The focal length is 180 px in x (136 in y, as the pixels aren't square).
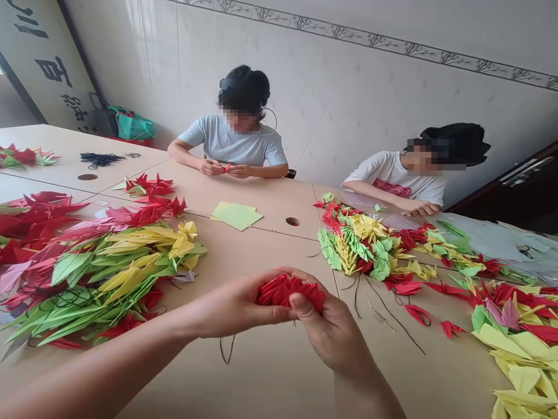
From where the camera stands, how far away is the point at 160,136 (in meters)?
1.659

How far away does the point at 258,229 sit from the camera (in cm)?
55.2

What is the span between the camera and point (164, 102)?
147.5 cm

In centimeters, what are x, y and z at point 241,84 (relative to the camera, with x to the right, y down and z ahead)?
(-12.6, -54.6, 59.9)

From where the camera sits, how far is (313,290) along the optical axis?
196mm

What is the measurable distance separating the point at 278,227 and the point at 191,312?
1.391 ft

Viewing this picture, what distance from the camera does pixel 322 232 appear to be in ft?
1.984

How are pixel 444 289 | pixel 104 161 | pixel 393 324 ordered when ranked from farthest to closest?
pixel 104 161
pixel 444 289
pixel 393 324

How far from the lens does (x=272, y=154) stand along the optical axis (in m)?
0.920

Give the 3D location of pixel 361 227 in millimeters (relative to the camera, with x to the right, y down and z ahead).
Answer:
(258, 74, 629)

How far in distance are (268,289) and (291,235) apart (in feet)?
1.220

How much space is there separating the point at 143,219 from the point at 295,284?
350mm

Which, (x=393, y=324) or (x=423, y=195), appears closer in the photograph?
(x=393, y=324)

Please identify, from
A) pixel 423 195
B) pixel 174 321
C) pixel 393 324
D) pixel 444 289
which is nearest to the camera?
pixel 174 321

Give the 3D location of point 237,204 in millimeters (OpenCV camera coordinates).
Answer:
(-148, -25, 624)

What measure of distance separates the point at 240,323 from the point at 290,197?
26.05 inches

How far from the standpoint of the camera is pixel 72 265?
24.4 cm

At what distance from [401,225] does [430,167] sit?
0.355 meters

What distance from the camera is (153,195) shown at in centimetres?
53.2

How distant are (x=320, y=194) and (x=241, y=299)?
78.6 centimetres

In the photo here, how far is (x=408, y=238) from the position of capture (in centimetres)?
74.1

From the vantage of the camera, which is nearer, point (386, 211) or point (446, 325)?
point (446, 325)
